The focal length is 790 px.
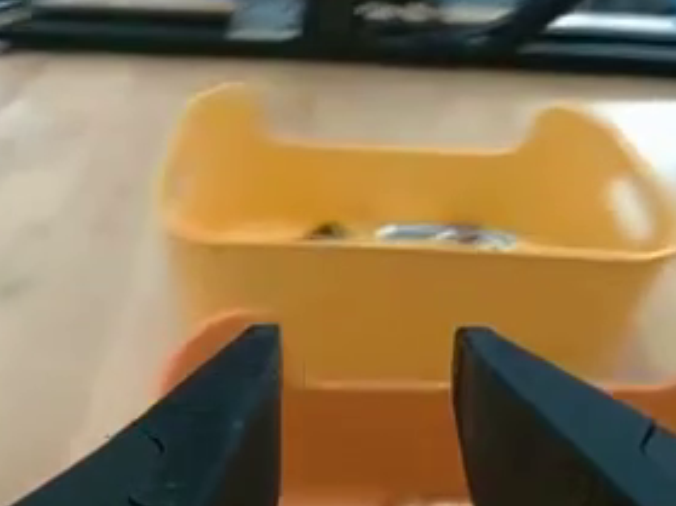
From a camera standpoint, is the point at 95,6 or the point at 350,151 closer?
the point at 350,151

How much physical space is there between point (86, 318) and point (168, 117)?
8.74 inches

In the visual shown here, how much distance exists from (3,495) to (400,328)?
15.2cm

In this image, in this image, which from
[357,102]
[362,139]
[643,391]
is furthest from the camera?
[357,102]

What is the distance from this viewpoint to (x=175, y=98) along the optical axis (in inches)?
22.33

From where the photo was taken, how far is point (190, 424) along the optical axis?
73 millimetres

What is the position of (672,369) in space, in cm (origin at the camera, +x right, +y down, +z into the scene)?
(14.6, 5.1, 35.2)

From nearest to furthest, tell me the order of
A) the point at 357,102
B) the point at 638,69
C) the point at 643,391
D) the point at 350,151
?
the point at 643,391 → the point at 350,151 → the point at 357,102 → the point at 638,69

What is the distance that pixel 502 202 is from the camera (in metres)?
0.41

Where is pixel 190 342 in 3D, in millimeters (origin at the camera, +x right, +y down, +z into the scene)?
(-43, 26, 226)

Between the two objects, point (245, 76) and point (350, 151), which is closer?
point (350, 151)

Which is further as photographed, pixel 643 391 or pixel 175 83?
pixel 175 83

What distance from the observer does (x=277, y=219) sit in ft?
1.36

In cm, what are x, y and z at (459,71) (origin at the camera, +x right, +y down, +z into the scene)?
(9.8, -14.9, 64.1)

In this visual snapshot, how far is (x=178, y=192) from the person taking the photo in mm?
344

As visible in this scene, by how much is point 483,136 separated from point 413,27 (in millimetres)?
168

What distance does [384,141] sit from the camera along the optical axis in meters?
0.53

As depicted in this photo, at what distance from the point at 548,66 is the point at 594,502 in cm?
62.4

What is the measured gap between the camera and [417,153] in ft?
1.31

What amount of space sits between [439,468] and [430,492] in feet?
0.03

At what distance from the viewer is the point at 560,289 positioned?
0.28m

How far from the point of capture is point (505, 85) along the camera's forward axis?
622 mm

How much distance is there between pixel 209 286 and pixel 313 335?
0.142ft
